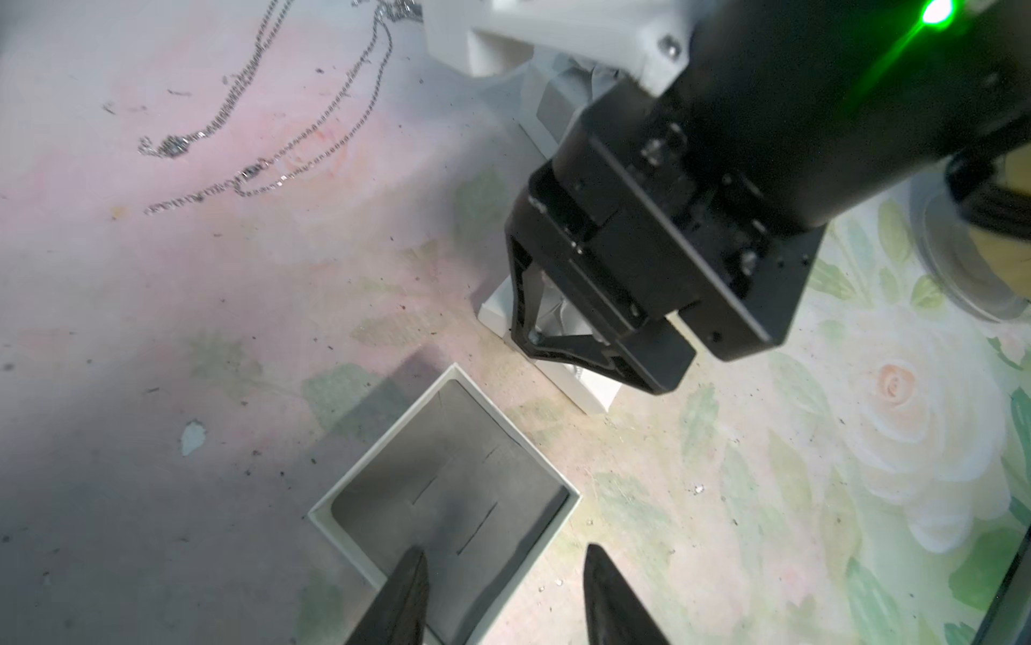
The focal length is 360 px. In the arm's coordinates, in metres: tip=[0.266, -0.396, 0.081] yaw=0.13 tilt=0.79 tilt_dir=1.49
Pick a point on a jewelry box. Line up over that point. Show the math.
Jewelry box: at (514, 568)
Spot straight below the gripper: (479, 524)
Offset right in the picture ≈ 0.013 m
Offset up in the picture ≈ -0.014 m
Picture right, in the arm's axes = (cos(yaw), sin(yaw)) = (cos(0.13), sin(0.13)) = (0.992, 0.130)
Picture up, in the arm's axes = (-sin(yaw), cos(yaw)) = (-0.130, 0.992)
Move = offset right × picture right + offset up × picture up = 0.013 × (0.992, 0.130) + (-0.014) × (-0.130, 0.992) = (0.015, -0.012) m
Goal = tip + move = (0.266, -0.396) + (0.015, -0.012) = (0.281, -0.408) m
Distance to move = √(0.015² + (-0.012)²) = 0.019 m
Lined up before the move (within 0.02 m)? 0.019 < 0.02, so yes
